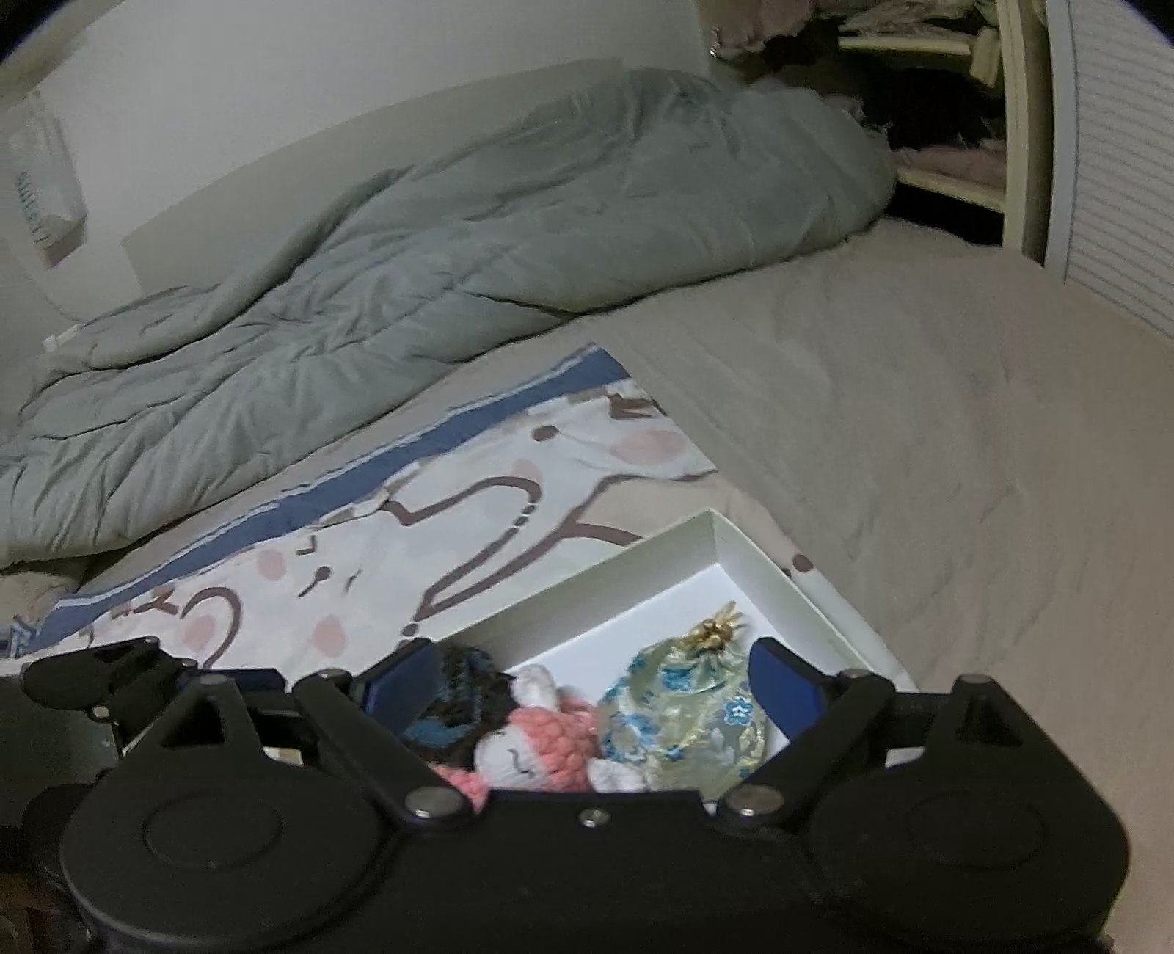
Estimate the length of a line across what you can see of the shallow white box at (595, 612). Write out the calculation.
Real size ≈ 18.9 cm
Opposite edges: (467, 628), (797, 588)
Size in pixels = √((797 − 467)² + (628 − 588)²) = 332 px
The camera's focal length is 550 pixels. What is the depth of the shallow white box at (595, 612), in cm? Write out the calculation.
Distance from the camera = focal length × real size ÷ size in pixels = 550 × 18.9 ÷ 332 = 31.3 cm
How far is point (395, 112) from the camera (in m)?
0.825
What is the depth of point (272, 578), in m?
0.443
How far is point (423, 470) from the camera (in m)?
0.496
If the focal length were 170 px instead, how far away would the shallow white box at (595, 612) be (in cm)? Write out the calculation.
Distance from the camera = focal length × real size ÷ size in pixels = 170 × 18.9 ÷ 332 = 9.7 cm
